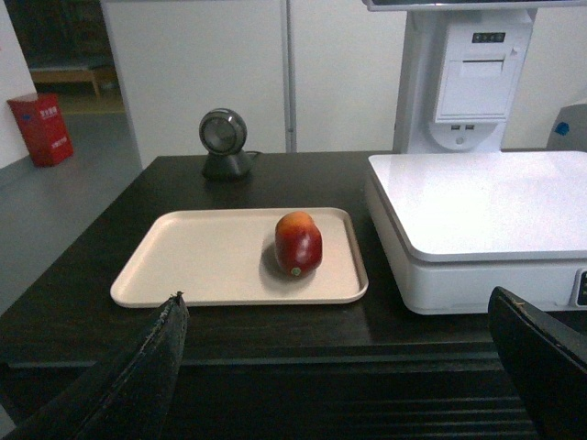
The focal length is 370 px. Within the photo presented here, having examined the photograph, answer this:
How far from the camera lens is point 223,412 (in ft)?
1.278

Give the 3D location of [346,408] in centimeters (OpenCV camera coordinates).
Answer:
(4.7, 19.2, 39.3)

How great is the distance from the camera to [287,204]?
0.636 metres

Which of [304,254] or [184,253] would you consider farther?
[184,253]

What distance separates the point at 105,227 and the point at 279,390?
0.388m

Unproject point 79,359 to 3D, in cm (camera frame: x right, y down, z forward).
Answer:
(-22.0, 12.9, 36.1)

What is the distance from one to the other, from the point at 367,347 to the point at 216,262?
0.742 ft

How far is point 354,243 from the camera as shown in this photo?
50.8 centimetres

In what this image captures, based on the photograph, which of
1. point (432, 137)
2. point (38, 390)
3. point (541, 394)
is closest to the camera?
point (541, 394)

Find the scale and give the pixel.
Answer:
(486, 207)

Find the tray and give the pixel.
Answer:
(201,257)

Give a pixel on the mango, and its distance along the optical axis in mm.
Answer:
[299, 244], 431 mm

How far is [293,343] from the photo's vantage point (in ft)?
1.214

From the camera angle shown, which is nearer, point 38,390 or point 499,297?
point 499,297

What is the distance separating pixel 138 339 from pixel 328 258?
41.3cm

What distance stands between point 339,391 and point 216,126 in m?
0.529

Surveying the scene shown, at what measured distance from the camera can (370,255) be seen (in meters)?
0.495

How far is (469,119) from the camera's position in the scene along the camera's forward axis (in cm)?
59.6

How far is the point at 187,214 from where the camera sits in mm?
595

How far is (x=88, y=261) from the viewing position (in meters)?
0.499
